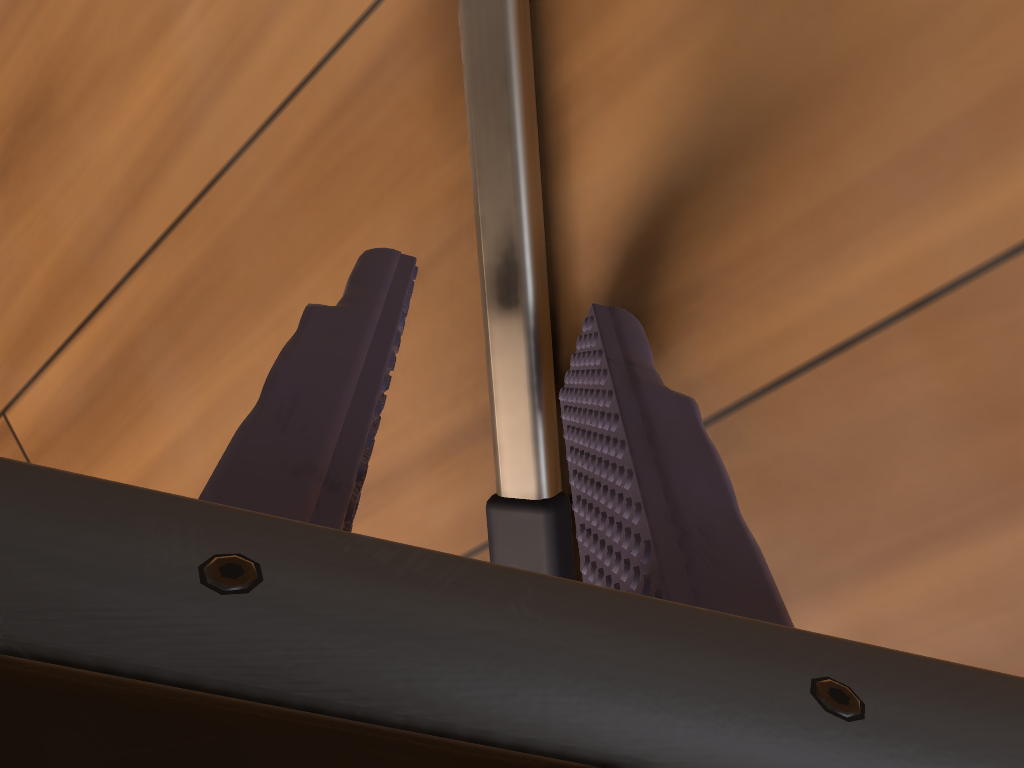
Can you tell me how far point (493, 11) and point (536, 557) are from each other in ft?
0.38

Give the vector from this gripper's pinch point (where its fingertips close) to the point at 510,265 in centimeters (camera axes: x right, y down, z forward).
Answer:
(0.4, -1.4, 0.2)

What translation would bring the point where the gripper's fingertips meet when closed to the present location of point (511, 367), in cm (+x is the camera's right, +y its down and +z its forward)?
(0.4, 0.8, 0.6)

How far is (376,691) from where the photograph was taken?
0.06m

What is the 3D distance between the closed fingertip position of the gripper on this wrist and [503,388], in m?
0.01

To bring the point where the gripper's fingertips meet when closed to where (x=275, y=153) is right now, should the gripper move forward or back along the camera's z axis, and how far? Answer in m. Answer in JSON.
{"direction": "forward", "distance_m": 0.040}

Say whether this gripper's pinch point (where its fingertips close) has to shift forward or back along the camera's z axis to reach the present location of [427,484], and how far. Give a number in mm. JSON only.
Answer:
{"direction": "forward", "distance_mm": 36}

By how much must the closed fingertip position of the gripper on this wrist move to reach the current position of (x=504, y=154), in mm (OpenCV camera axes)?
(3, -37, -2)

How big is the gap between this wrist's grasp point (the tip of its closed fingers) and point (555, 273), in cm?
2.1

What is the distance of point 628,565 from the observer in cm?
11.5

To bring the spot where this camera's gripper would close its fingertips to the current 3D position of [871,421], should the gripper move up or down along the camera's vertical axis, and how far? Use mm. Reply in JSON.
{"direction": "down", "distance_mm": 18}

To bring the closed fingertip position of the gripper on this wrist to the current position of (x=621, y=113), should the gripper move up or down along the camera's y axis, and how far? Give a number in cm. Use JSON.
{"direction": "up", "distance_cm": 4.4}

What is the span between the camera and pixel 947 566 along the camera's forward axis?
6.52 inches

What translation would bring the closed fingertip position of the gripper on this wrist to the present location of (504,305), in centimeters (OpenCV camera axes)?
(0.3, -0.6, 0.4)

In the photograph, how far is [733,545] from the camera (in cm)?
11.1

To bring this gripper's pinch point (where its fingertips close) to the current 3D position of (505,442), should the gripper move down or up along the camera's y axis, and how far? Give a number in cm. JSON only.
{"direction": "down", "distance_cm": 2.4}

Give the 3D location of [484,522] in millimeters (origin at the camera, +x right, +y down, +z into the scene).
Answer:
(-7, 34, 215)

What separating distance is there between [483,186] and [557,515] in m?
0.07

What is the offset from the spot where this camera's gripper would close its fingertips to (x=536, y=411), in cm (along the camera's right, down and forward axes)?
(1.0, 1.7, 0.6)
